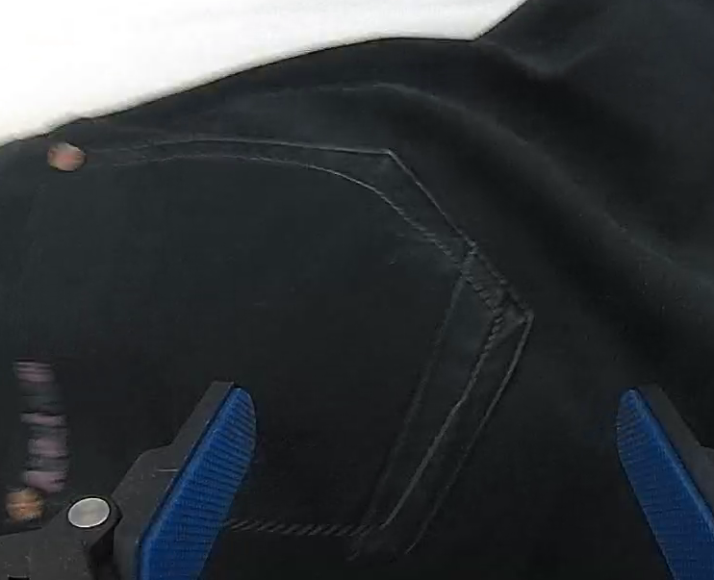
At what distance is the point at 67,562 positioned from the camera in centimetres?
7.0

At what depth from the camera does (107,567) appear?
0.245 feet

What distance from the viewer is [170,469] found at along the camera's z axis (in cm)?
9.5

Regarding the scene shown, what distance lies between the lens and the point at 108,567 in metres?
0.075

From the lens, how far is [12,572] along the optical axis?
6.9cm
